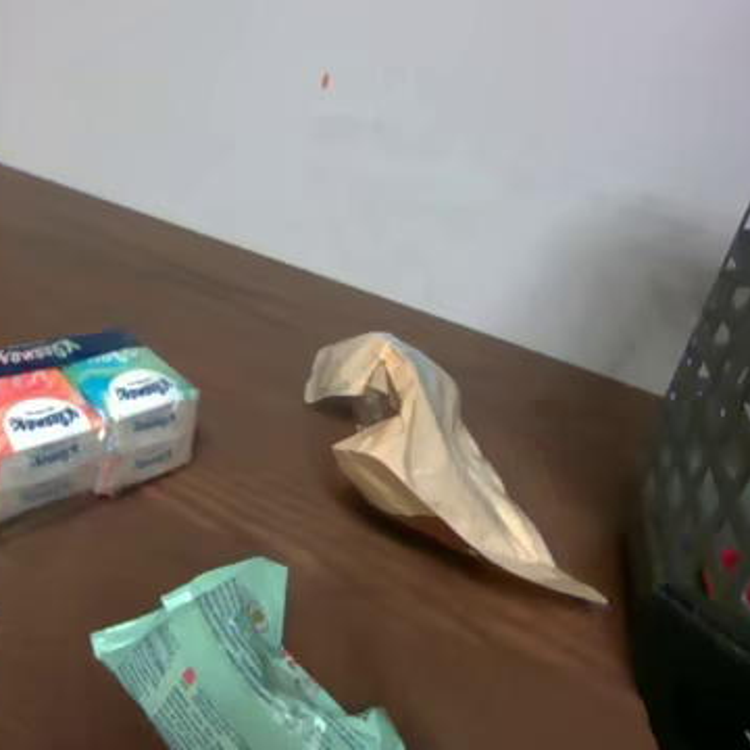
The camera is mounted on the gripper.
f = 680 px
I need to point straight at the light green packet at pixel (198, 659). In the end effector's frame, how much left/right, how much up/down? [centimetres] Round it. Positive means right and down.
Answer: (-4, 12)
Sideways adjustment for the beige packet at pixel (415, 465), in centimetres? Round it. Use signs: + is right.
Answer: 6
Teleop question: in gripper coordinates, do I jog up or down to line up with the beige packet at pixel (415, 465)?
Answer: down
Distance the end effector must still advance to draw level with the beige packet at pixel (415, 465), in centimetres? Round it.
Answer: 22
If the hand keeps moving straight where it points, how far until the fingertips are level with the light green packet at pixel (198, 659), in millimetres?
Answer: 97
